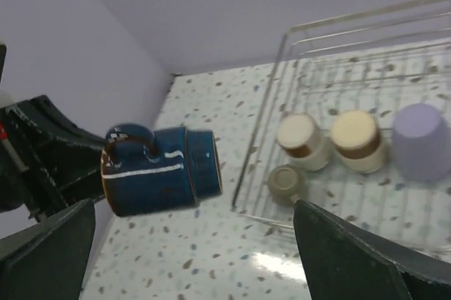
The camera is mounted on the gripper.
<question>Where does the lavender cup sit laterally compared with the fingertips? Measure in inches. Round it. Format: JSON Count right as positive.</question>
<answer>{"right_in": 11}</answer>
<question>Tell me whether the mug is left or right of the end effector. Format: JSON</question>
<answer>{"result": "left"}</answer>
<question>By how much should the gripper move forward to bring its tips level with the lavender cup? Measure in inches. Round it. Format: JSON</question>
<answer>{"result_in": 9}</answer>
